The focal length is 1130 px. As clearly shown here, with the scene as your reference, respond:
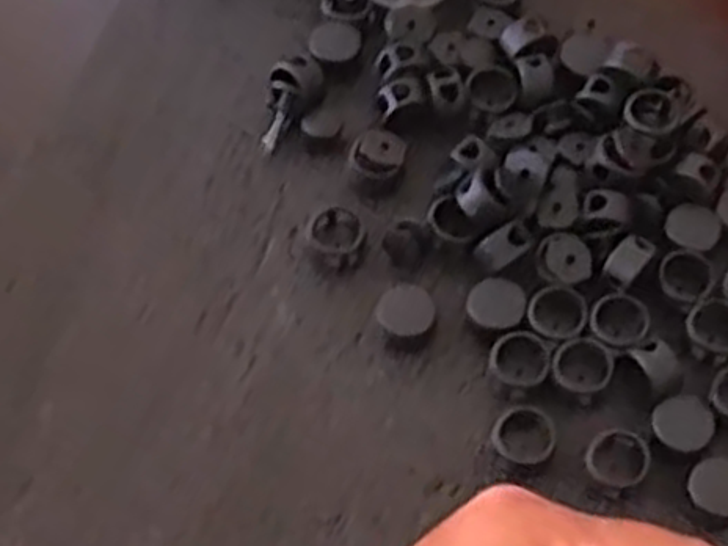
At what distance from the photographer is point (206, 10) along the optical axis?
0.387 m

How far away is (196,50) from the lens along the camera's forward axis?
14.90 inches

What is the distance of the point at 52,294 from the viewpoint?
0.337 metres

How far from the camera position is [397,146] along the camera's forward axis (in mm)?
343

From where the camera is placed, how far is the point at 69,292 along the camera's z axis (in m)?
0.338

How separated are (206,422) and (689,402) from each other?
0.438 feet

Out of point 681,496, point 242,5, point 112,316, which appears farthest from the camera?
point 242,5

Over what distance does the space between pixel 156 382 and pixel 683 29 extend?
0.209 metres

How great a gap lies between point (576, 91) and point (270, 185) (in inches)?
3.94

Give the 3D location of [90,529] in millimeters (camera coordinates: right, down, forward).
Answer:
(-72, 67, 302)

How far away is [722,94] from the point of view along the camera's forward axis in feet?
1.171

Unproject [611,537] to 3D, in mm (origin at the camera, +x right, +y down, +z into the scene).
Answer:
(52, 56, 237)

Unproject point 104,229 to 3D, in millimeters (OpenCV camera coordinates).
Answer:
(-78, -13, 349)

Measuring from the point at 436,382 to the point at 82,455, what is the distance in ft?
0.324

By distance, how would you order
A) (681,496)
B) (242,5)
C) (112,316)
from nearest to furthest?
(681,496) < (112,316) < (242,5)

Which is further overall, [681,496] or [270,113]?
[270,113]

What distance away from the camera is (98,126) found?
0.365 meters

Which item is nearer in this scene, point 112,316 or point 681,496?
point 681,496

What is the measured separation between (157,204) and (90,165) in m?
0.026

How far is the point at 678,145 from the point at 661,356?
0.072 metres

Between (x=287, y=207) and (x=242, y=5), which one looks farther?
(x=242, y=5)

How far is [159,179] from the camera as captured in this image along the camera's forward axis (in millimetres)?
357

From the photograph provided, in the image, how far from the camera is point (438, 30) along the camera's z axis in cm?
36.9
